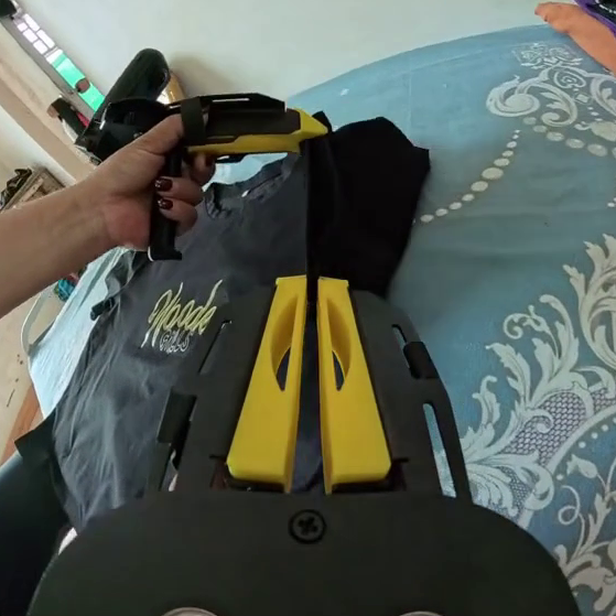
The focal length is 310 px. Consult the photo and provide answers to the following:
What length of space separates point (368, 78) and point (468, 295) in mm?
574

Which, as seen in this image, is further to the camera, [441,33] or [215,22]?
[215,22]

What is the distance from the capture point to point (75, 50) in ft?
2.539

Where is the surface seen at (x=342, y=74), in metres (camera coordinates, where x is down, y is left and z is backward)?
(-0.601, -0.089, -0.656)

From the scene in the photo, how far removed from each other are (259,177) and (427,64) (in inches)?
15.58

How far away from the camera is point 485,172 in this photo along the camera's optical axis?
26.4 cm

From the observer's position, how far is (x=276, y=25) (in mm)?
580

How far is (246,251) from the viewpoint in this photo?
1.373 ft

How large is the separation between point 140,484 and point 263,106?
0.382 meters

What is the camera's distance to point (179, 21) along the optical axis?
61.5cm

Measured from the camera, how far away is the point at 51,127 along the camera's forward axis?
1.370 meters

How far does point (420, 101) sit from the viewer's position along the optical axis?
395mm

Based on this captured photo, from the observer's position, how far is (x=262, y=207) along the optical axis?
0.456m

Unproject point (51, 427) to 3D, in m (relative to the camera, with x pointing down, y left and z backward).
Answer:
(0.246, 0.511, -0.467)

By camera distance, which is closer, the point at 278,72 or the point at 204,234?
the point at 204,234

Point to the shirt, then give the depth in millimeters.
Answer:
(216, 281), 419 millimeters

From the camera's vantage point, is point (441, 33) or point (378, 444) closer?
point (378, 444)

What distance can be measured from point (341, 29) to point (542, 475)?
2.827 ft
